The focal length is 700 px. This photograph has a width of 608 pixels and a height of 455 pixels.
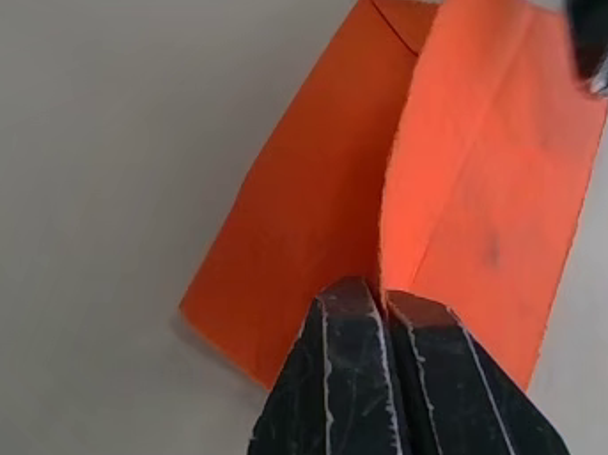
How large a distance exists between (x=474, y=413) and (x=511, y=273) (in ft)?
0.261

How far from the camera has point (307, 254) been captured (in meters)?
0.114

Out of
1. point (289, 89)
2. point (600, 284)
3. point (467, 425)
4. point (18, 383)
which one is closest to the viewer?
point (467, 425)

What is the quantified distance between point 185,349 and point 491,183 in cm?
7.4

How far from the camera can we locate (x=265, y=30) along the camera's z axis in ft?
0.396

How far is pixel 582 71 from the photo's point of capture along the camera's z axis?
0.136m

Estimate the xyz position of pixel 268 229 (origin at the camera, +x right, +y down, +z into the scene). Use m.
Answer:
(-0.006, 0.000, 0.112)

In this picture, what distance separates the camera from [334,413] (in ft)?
0.216

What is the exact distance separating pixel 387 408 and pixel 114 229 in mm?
50

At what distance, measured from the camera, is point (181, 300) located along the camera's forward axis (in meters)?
0.101

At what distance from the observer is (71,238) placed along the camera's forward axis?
95 mm

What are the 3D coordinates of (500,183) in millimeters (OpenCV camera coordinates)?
(41, -9, 143)

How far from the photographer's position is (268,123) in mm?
117

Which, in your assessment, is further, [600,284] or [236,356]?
[600,284]

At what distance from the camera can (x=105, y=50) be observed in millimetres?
104

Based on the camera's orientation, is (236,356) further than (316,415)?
Yes

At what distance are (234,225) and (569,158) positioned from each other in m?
0.089

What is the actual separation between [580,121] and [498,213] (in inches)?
1.62

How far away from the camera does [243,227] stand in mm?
110

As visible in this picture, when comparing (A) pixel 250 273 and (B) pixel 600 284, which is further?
(B) pixel 600 284

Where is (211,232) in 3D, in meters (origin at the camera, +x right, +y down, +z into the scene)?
(-0.014, 0.001, 0.106)

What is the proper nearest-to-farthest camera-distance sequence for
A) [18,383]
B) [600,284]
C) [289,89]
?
[18,383], [289,89], [600,284]
